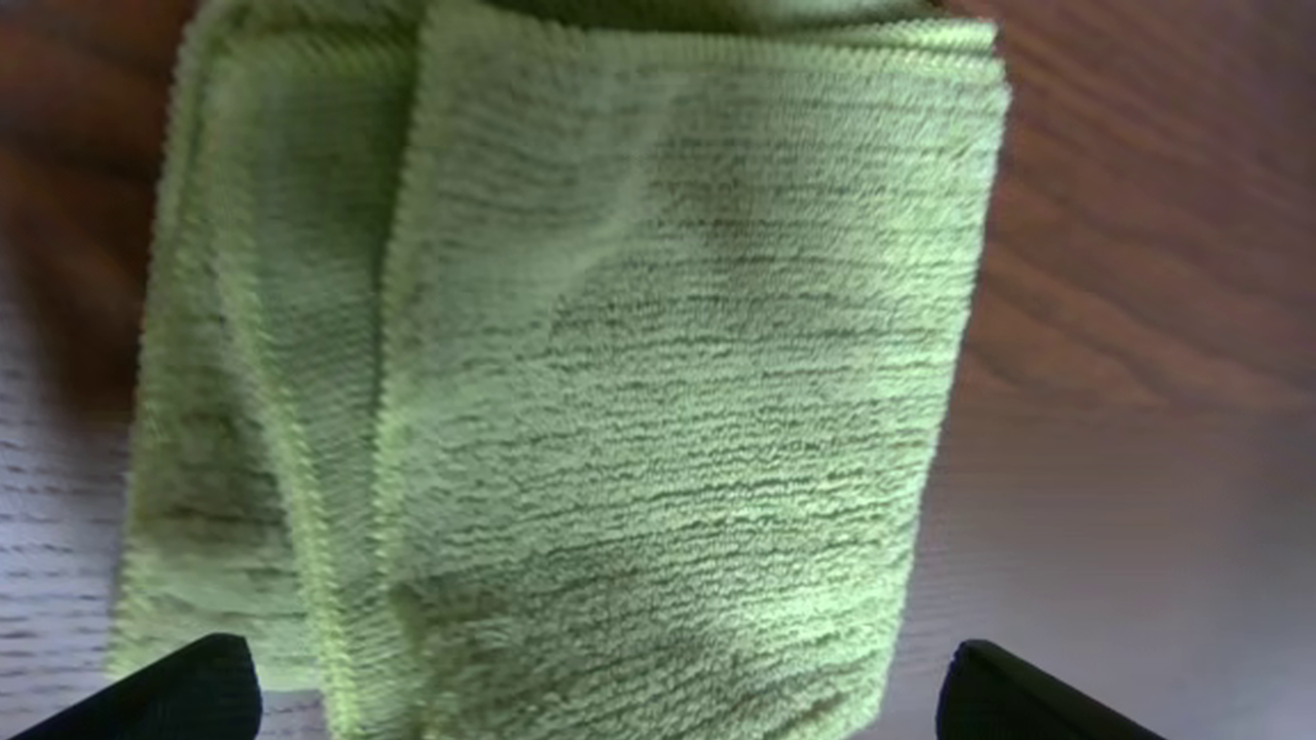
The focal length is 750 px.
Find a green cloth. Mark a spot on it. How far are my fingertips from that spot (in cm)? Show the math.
Where the fingertips would meet: at (583, 674), depth ~ 9.5 cm
Green cloth: at (567, 259), depth ~ 12.1 cm
Forward = object depth - fingertip depth = 12.1 - 9.5 = 2.6 cm
Right of the fingertips ~ -0.3 cm
Down from the fingertips ~ -5.8 cm
Straight-line distance = sqrt(forward**2 + right**2 + down**2) = sqrt(2.6**2 + (-0.3)**2 + (-5.8)**2) = 6.4 cm
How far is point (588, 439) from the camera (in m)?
0.13
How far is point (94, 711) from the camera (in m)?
0.07
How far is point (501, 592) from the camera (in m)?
0.13
